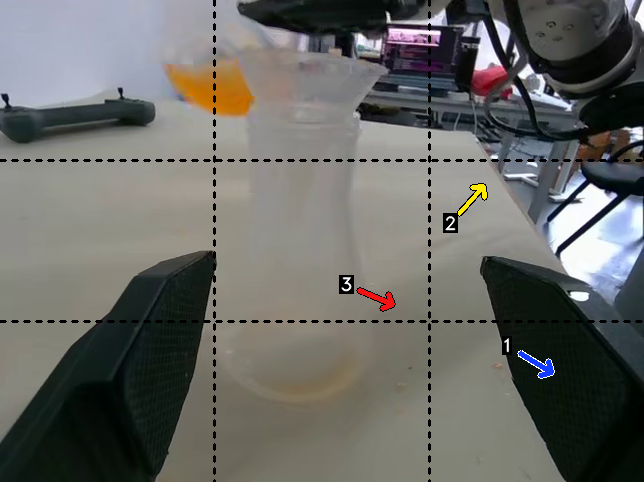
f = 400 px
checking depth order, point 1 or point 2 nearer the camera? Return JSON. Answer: {"result": "point 1"}
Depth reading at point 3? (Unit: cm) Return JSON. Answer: {"result_cm": 26.2}
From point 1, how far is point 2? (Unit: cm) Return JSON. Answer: {"result_cm": 45.9}
